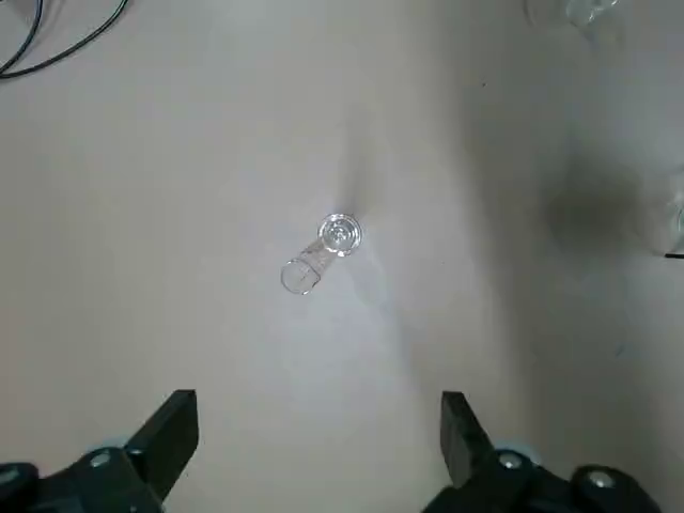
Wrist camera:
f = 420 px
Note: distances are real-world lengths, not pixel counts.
distance from the point at x=205, y=265 to the point at x=198, y=460 is roughly 0.336 metres
distance from the point at x=656, y=168 to the point at x=638, y=20 is roughly 0.173 metres
distance from the point at x=293, y=335 to the point at x=587, y=86 is roughly 0.505 metres
The camera is separated from the point at x=587, y=86 by 0.499 metres.
